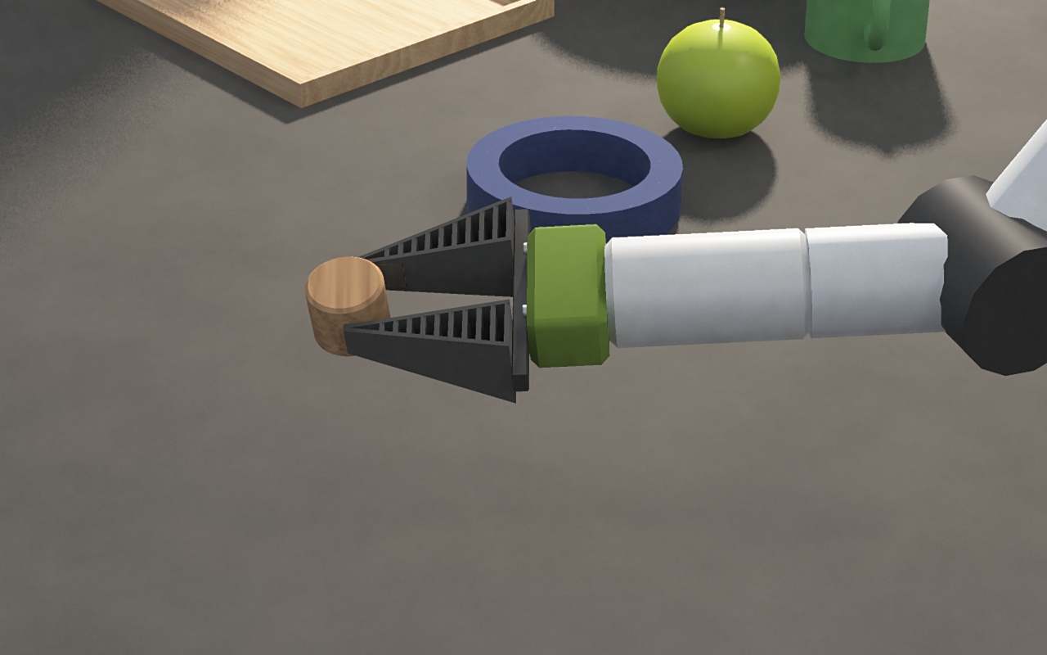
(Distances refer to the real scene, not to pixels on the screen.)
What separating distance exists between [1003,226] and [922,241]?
3.1 centimetres

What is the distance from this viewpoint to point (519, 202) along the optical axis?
113.5 cm

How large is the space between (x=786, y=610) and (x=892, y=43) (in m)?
0.518

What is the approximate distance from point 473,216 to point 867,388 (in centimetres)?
21.2

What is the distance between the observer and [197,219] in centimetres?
116.7

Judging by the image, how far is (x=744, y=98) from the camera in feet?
3.990

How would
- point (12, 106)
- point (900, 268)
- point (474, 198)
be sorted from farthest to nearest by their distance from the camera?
point (12, 106) > point (474, 198) > point (900, 268)

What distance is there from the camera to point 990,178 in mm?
1215

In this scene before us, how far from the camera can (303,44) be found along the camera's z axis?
1343mm

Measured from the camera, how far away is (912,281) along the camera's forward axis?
0.893 m

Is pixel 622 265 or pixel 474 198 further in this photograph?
pixel 474 198

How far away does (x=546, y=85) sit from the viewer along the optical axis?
130.6 centimetres

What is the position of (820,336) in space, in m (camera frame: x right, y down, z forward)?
(0.115, 0.004, 0.913)

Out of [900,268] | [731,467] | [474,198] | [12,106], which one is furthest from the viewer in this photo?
[12,106]

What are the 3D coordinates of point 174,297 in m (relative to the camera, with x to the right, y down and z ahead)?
(-0.163, -0.014, 1.102)

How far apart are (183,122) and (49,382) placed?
26.3cm

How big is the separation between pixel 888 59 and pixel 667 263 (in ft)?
1.570

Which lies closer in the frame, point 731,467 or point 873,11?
point 731,467

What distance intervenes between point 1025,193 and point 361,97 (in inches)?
19.28

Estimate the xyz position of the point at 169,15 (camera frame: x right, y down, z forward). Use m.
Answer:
(-0.203, -0.178, 1.347)

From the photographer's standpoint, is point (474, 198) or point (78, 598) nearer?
point (78, 598)

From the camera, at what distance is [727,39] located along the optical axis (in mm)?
1218

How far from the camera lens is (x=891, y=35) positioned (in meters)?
1.329
